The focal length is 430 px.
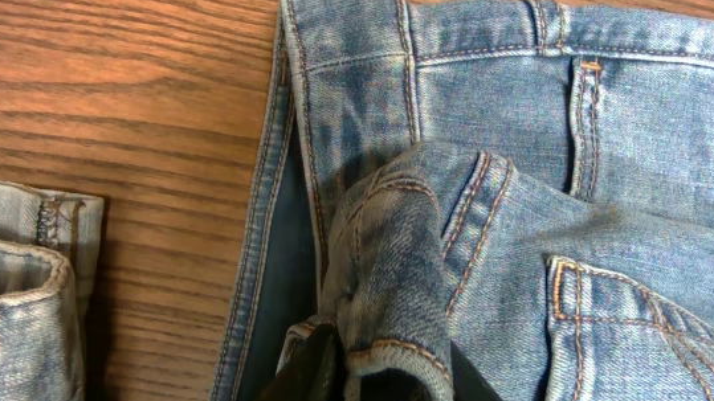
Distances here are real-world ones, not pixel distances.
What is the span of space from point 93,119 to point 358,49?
0.097 meters

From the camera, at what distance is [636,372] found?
0.436 feet

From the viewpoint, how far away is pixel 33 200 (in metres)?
0.146

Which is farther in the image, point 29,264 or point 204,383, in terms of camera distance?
point 204,383

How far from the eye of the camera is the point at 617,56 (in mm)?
151

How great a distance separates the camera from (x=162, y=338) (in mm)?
162

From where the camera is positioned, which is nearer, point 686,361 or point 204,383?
point 686,361

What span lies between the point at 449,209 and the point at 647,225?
0.234 feet

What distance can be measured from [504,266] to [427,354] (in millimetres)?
81

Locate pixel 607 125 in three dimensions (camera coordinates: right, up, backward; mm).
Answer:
(93, 28, -152)

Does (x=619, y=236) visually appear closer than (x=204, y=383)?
Yes

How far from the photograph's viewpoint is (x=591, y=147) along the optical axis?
152mm

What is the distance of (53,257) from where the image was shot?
13.5cm

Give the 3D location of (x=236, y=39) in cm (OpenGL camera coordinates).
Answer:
(-4.3, 5.8, -15.5)

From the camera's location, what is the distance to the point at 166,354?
0.162 metres

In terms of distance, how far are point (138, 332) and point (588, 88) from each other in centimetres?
18.8

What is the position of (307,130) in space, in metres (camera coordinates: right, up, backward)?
(-0.017, 0.024, -0.151)

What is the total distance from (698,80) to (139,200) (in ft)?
0.691

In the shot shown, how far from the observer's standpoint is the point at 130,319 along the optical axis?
0.161 m

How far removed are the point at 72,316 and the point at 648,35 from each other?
0.705 ft

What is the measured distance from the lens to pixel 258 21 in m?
0.154
